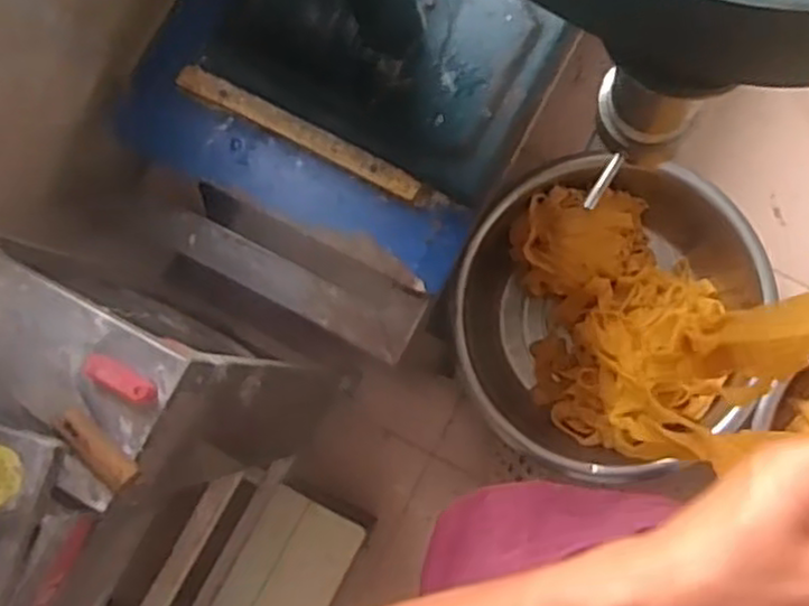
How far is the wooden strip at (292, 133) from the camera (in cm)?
97.5
